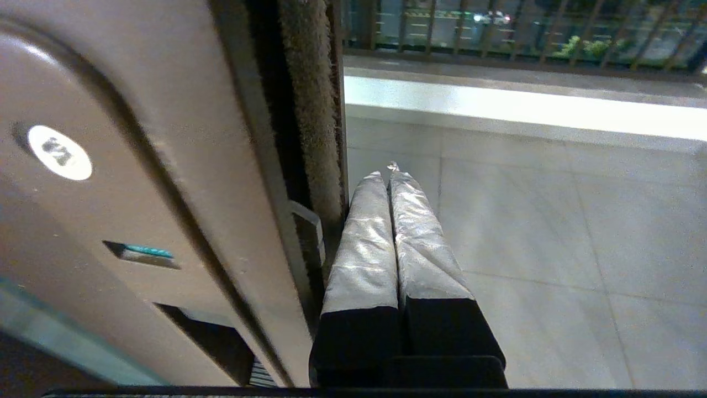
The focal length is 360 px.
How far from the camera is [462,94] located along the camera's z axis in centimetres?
179.6

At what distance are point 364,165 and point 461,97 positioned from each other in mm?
620

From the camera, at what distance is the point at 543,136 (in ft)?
5.722

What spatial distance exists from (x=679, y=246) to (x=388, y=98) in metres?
1.385

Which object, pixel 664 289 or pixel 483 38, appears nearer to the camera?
pixel 664 289

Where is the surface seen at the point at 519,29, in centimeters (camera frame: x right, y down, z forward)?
(78.0, -82.3, 167.9)

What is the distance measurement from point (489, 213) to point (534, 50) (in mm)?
872

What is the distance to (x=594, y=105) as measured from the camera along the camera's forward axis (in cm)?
168.3

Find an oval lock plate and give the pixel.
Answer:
(58, 151)

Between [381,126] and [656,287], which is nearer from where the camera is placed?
[656,287]

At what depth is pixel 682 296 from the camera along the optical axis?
1.235m

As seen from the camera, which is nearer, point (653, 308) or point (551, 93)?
point (653, 308)

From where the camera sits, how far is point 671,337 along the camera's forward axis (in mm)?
1153

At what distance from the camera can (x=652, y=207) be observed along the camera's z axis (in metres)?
1.466

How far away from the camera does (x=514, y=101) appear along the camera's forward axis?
176.5 centimetres

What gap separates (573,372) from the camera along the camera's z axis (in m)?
1.112

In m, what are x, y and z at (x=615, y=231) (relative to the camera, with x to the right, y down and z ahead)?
(1.035, 0.107, 1.407)

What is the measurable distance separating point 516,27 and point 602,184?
2.687 ft
